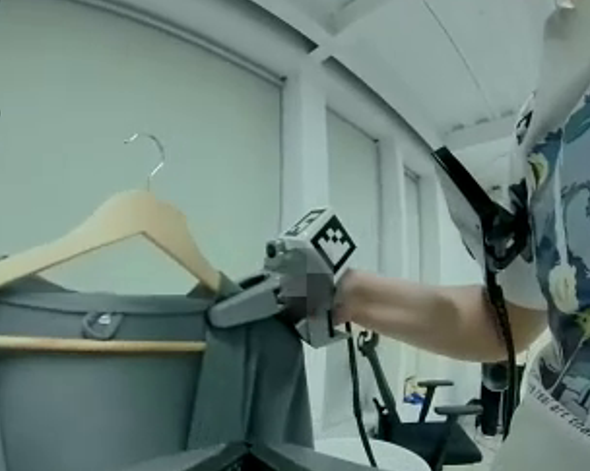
Is pixel <367, 181> or pixel <439, 262> the nearer one?
pixel <367, 181>
So how far away from us is pixel <393, 59> in this picture (meters)? Number only.
1.70
Would you say pixel <222, 305> sits under 0.4 meters away from the camera? True or false?
true
Estimate how far from the lens pixel <165, 163> is. I need it in meters. Number only.
1.09
